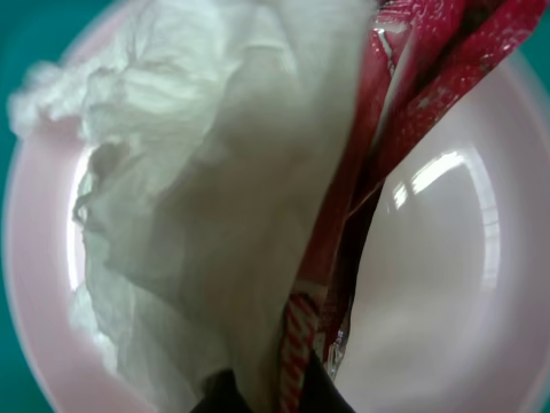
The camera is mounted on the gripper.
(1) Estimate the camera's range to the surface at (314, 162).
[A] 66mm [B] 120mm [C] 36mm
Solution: B
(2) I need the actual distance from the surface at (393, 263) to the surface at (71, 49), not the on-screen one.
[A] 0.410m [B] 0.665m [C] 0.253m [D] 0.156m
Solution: D
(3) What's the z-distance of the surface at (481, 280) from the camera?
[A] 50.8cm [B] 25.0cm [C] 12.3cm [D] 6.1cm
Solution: C
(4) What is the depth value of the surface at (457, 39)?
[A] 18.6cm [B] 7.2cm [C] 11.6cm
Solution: C
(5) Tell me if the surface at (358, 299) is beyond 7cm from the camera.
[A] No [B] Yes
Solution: B
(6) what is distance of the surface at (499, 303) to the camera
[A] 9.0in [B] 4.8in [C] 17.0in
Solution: B
